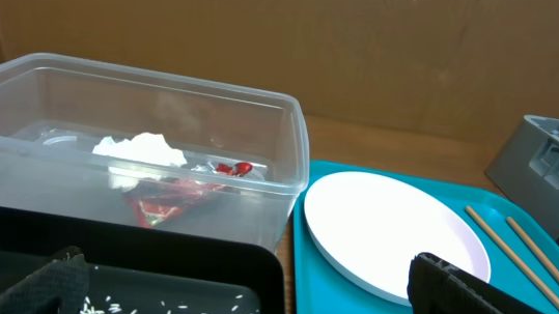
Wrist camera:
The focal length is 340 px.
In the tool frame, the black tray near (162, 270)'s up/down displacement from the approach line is 142 millimetres down.
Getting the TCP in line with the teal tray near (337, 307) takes 73 millimetres right and 171 millimetres down.
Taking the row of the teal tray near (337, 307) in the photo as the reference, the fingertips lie above it.
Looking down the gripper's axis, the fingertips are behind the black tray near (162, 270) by 133 millimetres.
